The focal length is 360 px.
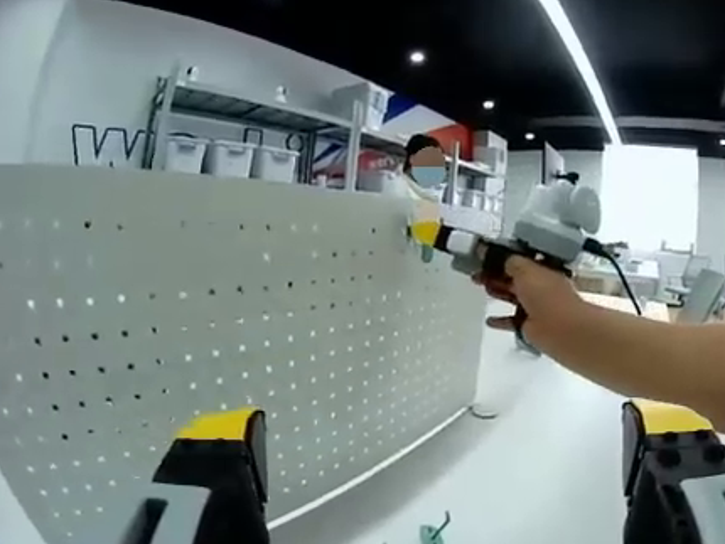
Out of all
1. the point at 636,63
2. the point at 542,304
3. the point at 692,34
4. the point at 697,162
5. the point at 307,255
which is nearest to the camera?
the point at 542,304

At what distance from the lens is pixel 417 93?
406.6cm

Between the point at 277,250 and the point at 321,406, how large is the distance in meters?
0.177

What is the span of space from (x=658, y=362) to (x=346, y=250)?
30.6 centimetres

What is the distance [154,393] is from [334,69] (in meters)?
3.579

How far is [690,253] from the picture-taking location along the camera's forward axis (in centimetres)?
374.7

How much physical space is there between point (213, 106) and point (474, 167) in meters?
3.220

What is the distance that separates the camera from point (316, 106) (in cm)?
310.6

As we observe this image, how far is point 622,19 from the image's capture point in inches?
70.82

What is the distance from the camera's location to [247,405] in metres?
0.304

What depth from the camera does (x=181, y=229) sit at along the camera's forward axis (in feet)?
0.801

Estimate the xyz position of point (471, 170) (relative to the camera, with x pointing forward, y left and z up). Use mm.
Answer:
(4278, -1368, 1297)

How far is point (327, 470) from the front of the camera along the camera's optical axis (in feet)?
1.267

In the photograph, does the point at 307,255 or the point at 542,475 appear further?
the point at 542,475

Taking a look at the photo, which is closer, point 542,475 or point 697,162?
point 542,475

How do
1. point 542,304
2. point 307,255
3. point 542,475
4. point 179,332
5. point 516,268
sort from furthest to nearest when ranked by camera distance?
point 542,475
point 307,255
point 516,268
point 542,304
point 179,332

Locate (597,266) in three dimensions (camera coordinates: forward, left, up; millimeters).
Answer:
(3105, -2406, 17)

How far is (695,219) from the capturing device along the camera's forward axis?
3.674 m

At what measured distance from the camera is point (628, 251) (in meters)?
3.263

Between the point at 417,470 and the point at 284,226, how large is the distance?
14.87 inches

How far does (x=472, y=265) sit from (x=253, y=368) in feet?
0.756

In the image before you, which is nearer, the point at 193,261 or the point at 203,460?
the point at 203,460

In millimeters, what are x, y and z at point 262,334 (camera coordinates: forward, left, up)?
(309, 91, -56)
